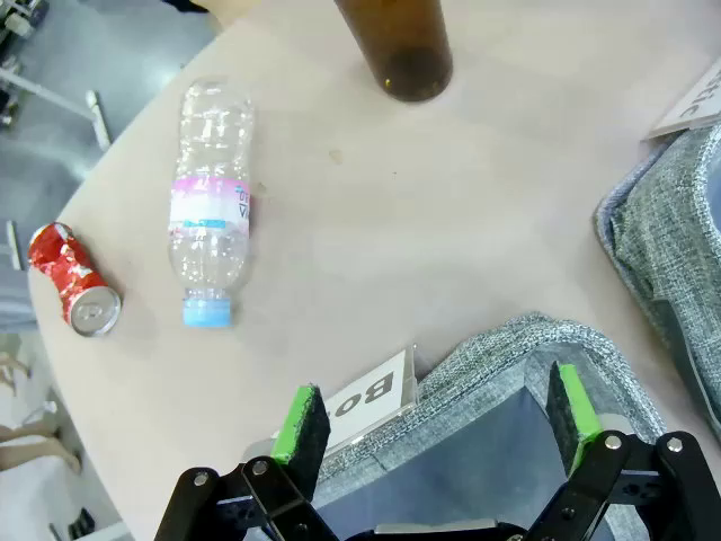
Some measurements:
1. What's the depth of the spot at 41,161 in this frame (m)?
1.759 metres
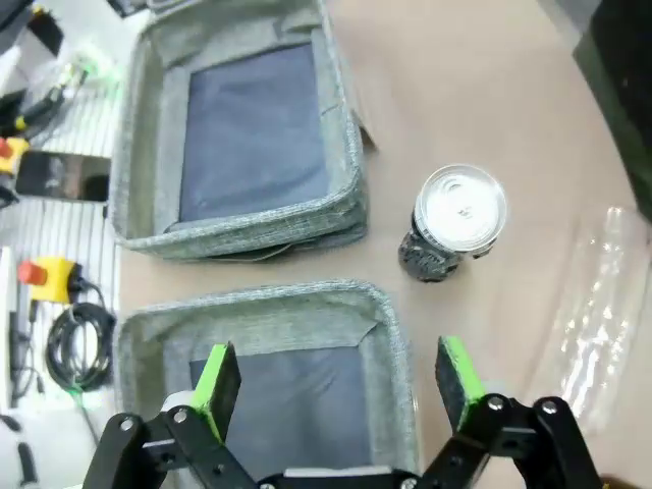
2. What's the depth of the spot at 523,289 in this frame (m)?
0.310 metres
